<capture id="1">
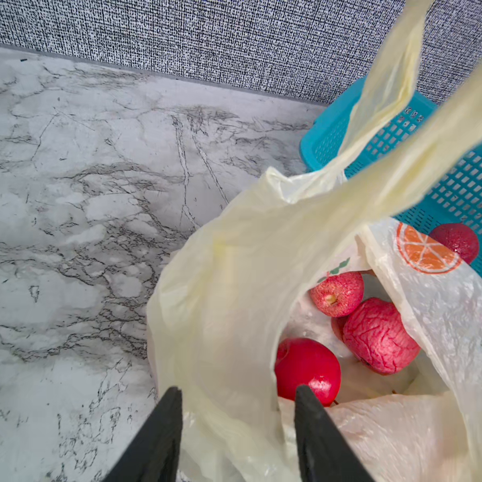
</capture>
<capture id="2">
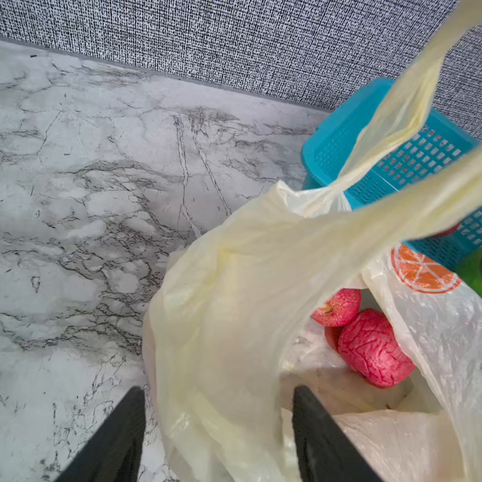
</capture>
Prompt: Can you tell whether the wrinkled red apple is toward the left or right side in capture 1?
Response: right

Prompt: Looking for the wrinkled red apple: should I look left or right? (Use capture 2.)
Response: right

